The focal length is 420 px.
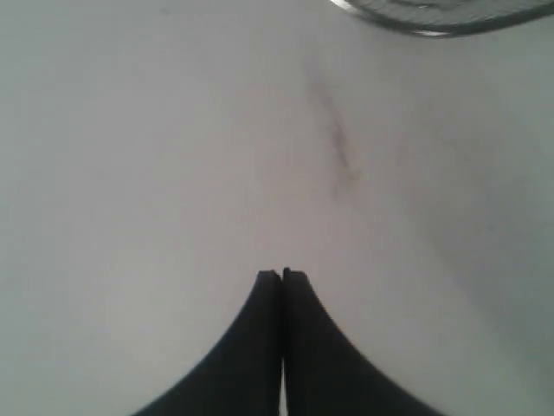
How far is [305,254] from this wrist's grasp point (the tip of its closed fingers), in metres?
0.169

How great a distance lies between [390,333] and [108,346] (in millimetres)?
185

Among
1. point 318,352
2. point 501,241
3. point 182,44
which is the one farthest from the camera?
point 182,44

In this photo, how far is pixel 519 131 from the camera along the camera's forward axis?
0.289 meters

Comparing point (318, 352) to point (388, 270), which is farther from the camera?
point (388, 270)

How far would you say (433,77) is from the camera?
30.0 cm

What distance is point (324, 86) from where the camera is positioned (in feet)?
1.002

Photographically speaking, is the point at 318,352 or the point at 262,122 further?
the point at 262,122

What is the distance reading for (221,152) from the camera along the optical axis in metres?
0.302

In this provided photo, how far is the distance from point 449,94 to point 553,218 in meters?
0.105

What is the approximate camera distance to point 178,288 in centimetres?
28.8

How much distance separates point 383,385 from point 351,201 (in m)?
0.228

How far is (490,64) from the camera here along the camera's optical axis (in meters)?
0.299

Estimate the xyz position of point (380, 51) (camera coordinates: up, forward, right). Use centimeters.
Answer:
(9.8, 30.6, 7.5)

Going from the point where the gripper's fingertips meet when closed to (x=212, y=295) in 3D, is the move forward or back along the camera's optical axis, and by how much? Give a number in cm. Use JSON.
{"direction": "forward", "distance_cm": 16.6}

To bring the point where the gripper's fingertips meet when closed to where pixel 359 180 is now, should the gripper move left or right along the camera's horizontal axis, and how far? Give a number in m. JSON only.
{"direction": "right", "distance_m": 0.056}

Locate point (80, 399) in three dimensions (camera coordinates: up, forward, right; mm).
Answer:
(-136, 279, -127)

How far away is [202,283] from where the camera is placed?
287mm

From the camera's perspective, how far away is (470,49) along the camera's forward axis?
11.87 inches

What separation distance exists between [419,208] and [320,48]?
0.133 metres

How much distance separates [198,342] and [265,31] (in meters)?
0.223

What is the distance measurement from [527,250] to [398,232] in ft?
0.265

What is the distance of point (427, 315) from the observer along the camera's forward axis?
276 millimetres

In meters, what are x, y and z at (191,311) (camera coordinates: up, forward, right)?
(-0.082, 0.285, -0.056)

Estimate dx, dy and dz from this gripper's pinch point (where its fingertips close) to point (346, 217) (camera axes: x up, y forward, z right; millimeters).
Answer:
(13, 170, 47)

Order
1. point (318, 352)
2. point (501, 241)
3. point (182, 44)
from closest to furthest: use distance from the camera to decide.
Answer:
point (318, 352), point (501, 241), point (182, 44)
